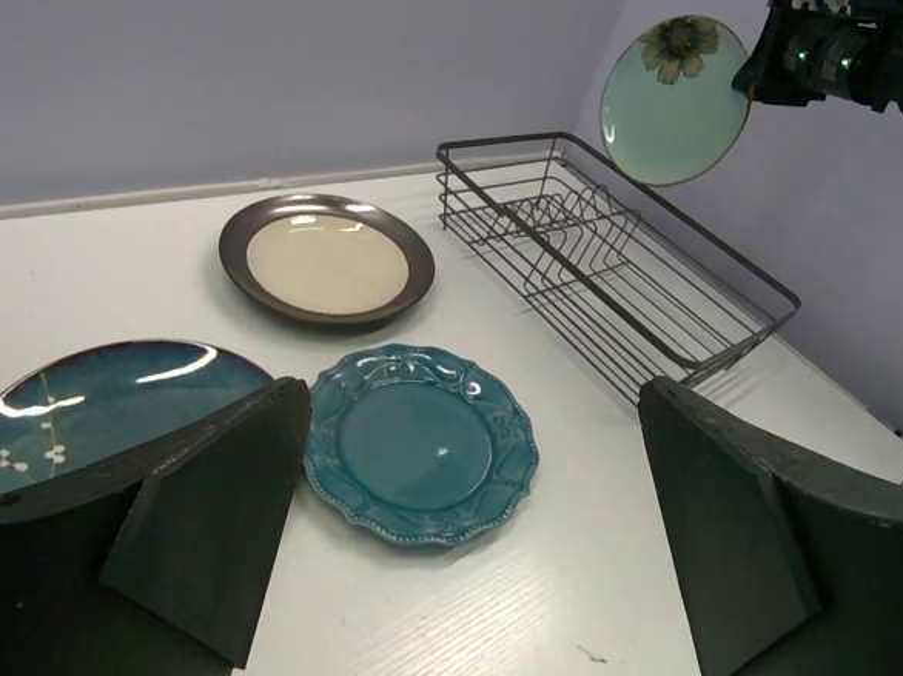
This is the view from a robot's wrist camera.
- The gripper needs to line up with the dark teal plate at pixel (422, 451); what side-to-side move does that take, in centimetres? Reply in plain English.
- 5.6 centimeters to the left or so.
- What's the along-axis gap between the gripper tips and the dark teal plate at pixel (422, 451), in centimetres? Reply in plain English.
- 15.0 centimeters in the pointing direction.
